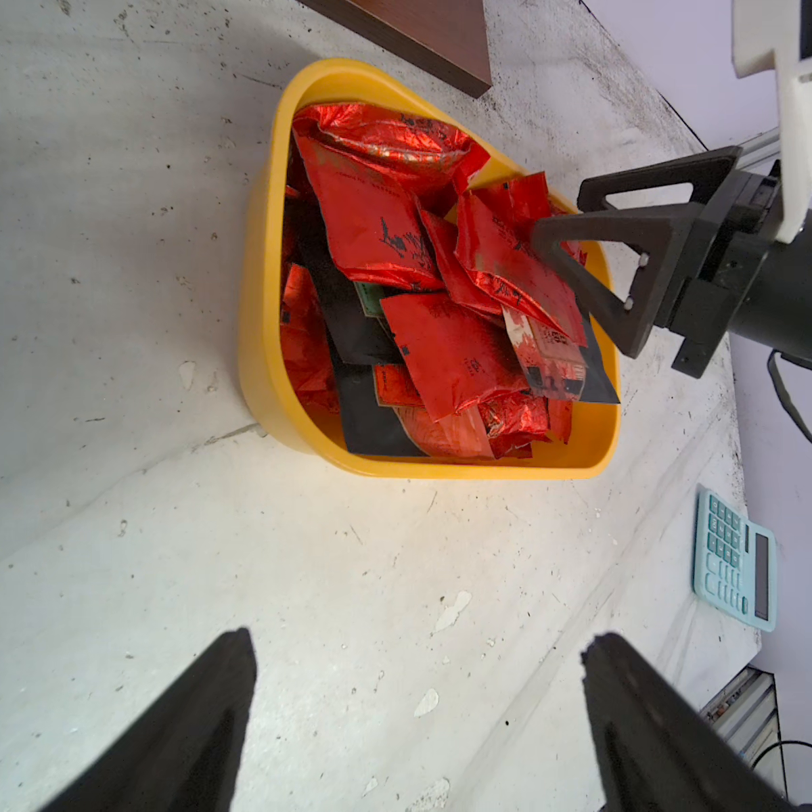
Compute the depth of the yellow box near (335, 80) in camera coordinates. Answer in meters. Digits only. 0.185
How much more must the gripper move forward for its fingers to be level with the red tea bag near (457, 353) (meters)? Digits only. 0.130
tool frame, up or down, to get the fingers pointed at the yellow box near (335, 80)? up
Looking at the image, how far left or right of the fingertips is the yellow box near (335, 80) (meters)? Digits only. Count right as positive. -0.036
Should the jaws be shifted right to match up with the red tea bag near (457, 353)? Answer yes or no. Yes.
